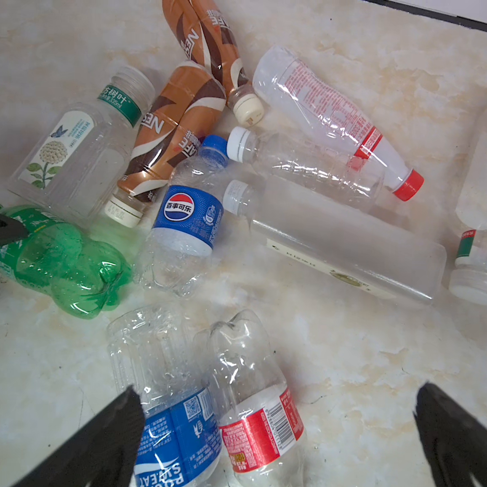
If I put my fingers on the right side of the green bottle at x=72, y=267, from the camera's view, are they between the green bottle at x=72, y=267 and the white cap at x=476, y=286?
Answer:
Yes
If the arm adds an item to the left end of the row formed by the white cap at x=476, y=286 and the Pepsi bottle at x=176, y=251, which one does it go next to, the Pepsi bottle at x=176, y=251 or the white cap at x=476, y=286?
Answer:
The Pepsi bottle
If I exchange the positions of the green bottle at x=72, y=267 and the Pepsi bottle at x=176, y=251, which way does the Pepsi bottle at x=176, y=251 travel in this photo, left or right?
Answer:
Left
